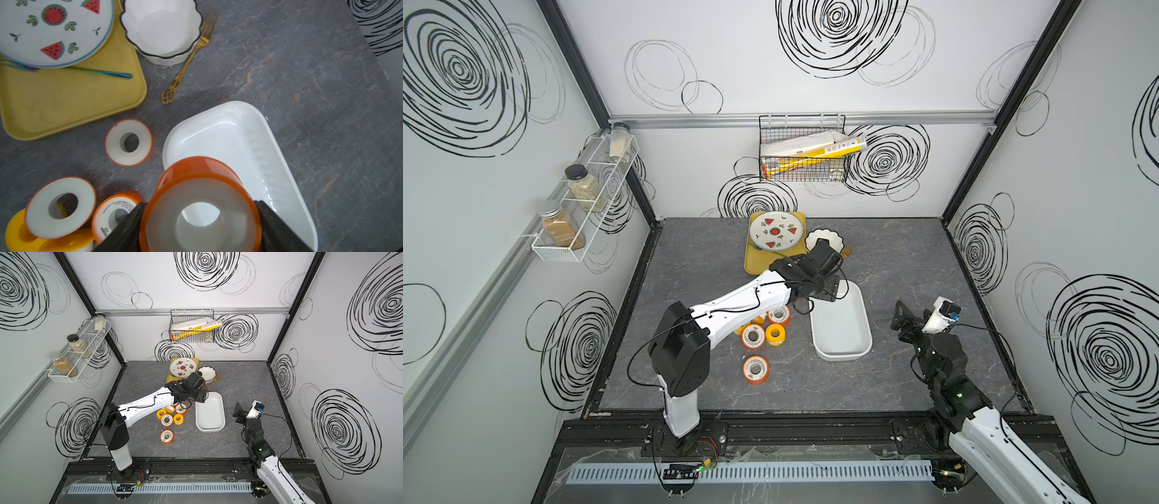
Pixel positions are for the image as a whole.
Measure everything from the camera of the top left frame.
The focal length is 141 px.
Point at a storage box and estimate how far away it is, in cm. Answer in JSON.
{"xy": [272, 153], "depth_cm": 22.5}
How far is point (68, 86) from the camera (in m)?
0.248
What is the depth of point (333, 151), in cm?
29.6
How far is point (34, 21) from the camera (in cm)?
25.0
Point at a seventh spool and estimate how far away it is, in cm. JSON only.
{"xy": [113, 141], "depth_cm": 22.4}
